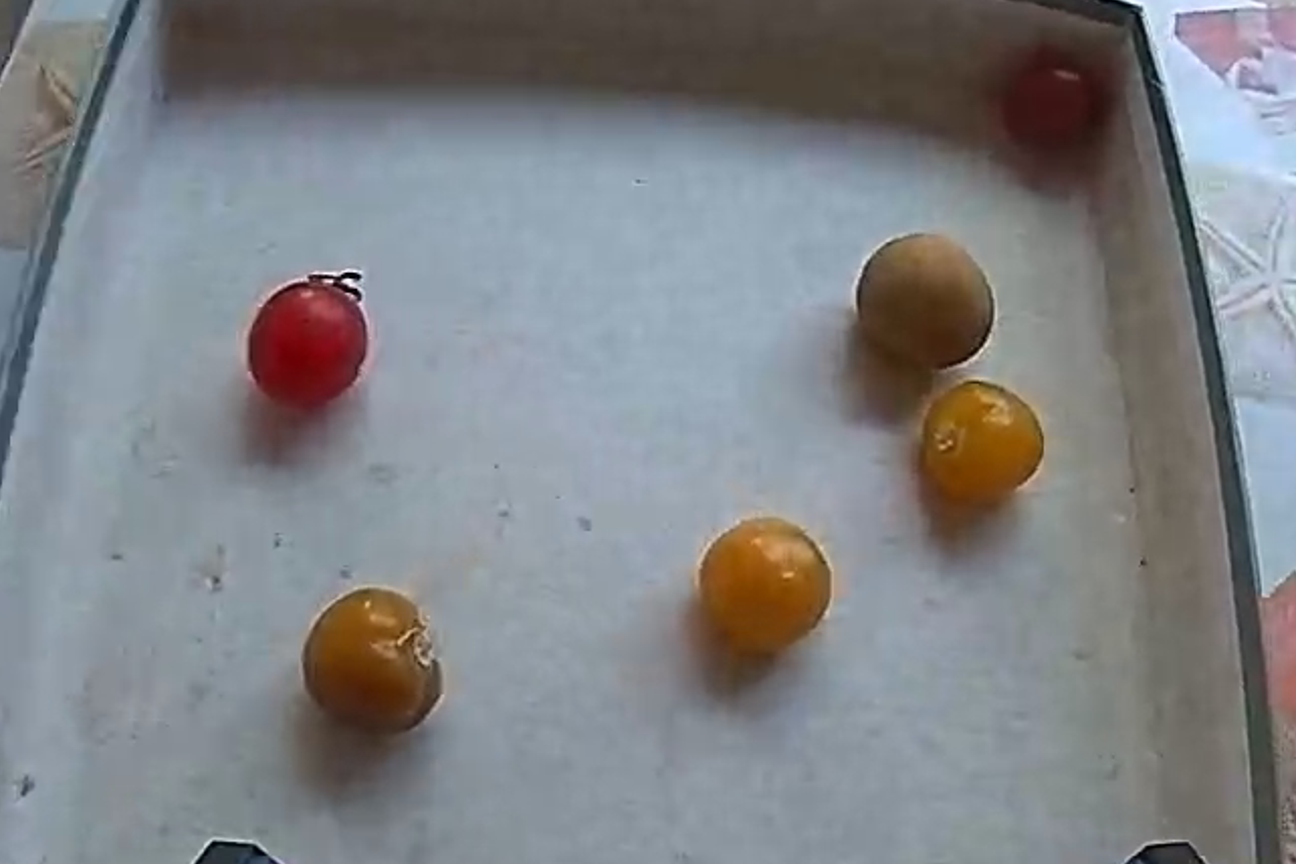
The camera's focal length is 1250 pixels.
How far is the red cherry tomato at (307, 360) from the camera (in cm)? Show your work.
Actual size ≈ 2.3 cm
Edges: (307, 277), (307, 408)
Size in the image = 408 - 277 = 131 px
Depth = focal length * actual size / size in the image = 1250 * 2.3 / 131 = 21.9 cm
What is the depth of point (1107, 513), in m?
0.233
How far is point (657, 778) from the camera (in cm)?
20.2
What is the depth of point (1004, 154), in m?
0.259
